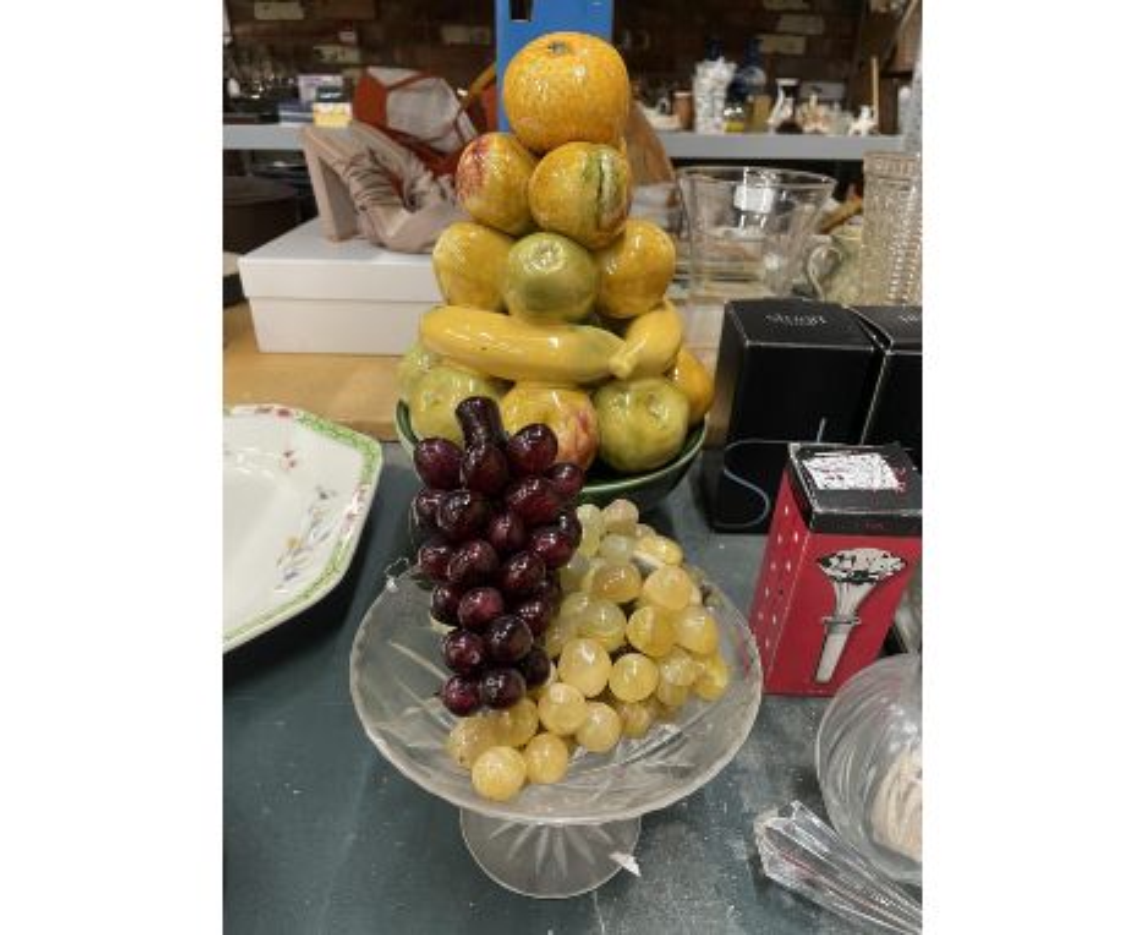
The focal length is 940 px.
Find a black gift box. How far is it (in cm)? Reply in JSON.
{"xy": [781, 400], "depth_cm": 66.5}
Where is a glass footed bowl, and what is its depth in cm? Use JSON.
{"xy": [590, 789], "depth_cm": 43.8}
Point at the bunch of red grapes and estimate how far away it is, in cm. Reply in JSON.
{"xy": [495, 551], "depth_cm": 43.9}
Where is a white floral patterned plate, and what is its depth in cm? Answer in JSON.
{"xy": [287, 512], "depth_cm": 69.9}
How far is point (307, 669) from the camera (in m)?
0.591
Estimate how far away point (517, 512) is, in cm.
44.5
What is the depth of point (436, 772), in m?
0.437
